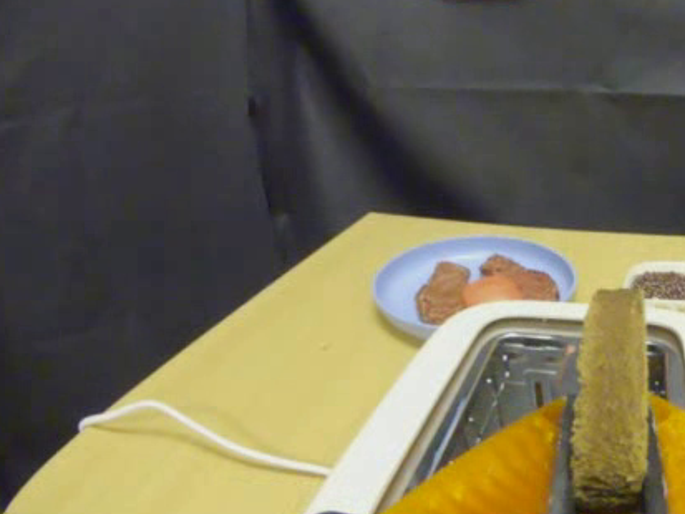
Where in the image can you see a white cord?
[203, 431]

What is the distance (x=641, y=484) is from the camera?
8.7cm

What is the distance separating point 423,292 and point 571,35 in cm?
47.6

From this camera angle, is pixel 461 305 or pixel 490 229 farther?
pixel 490 229

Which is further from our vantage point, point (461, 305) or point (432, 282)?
point (432, 282)

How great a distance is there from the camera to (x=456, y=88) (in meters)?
0.758

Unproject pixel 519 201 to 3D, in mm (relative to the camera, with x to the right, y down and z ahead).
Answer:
(274, -98, 783)

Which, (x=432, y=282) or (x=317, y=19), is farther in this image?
(x=317, y=19)

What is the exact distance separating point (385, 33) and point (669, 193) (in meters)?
0.528

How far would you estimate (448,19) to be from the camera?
0.724 metres

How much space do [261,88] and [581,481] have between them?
85.6 cm

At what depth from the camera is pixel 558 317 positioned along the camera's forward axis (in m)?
0.207

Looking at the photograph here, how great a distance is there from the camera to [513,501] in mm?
94

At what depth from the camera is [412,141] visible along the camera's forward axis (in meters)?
0.820

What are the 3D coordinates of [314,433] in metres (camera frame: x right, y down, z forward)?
(-0.038, 0.153, 0.399)

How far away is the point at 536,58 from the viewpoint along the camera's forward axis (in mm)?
686

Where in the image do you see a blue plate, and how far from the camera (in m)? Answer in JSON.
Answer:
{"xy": [415, 261], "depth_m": 0.605}

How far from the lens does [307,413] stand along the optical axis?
42.3cm

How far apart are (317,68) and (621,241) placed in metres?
0.566
